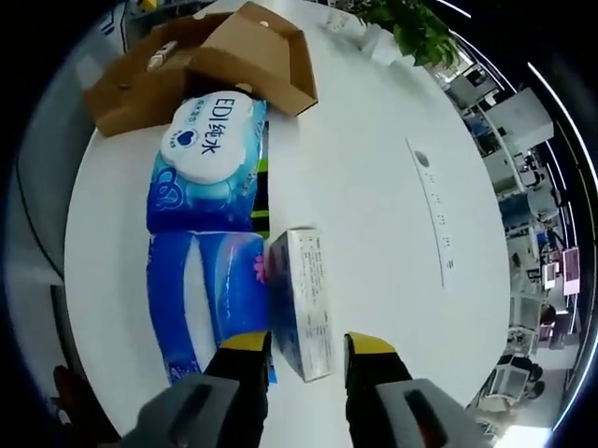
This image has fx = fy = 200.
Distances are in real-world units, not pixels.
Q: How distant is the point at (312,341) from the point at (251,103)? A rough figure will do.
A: 9 inches or so.
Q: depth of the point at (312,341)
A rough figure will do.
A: It's about 5 inches away.
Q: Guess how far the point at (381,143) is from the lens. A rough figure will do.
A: It's about 11 inches away.
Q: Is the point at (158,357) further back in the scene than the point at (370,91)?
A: No.
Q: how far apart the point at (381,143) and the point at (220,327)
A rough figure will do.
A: I get 13 inches.
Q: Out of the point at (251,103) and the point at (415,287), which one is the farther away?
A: Probably the point at (415,287).
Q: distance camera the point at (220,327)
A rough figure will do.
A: 4 inches from the camera.
